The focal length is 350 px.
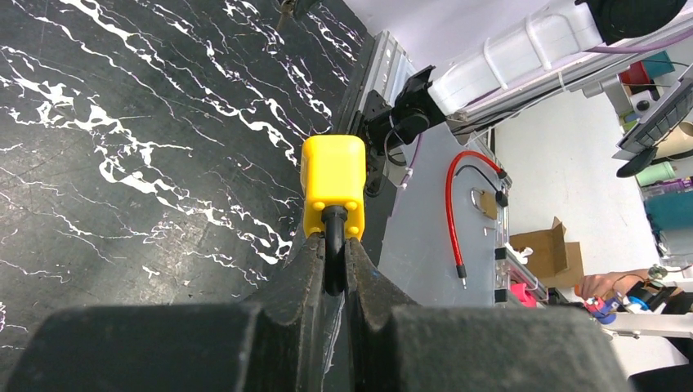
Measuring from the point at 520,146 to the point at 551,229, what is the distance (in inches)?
39.25

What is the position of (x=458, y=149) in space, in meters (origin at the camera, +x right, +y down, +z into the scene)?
(0.290, -0.121, 0.861)

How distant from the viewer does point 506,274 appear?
84.7cm

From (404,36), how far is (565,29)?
42.5 cm

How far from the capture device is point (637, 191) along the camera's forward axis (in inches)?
84.91

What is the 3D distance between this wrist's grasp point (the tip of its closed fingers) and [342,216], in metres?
0.02

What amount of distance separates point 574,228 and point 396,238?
2.21 m

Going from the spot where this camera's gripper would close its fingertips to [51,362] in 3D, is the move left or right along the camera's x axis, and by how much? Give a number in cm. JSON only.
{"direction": "left", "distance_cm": 2.3}

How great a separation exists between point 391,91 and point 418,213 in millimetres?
253

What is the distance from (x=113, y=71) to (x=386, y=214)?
41.5 centimetres

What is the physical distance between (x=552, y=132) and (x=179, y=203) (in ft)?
10.06

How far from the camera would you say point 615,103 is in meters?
0.77

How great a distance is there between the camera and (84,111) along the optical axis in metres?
0.32

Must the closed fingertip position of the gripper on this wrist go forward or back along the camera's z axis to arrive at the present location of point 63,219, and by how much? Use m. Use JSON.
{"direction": "forward", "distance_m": 0.135}

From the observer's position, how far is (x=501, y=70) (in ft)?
1.43

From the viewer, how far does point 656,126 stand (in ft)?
2.19

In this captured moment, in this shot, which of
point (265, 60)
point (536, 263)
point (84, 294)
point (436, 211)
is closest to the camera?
point (84, 294)

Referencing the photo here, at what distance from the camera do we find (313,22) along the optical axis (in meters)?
0.59

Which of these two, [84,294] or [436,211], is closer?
[84,294]

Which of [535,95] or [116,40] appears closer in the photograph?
[116,40]

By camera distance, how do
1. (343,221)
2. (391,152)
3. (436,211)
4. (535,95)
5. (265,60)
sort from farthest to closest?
(535,95), (436,211), (391,152), (265,60), (343,221)

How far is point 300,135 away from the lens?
0.50 meters

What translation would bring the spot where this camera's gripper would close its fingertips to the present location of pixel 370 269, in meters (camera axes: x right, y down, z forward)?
(0.011, 0.002, -0.047)

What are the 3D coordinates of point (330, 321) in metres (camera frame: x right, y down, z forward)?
(-0.012, 0.155, 0.448)

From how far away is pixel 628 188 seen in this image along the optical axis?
7.195ft

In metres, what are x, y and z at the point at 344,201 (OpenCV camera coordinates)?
(0.002, 0.001, 0.137)
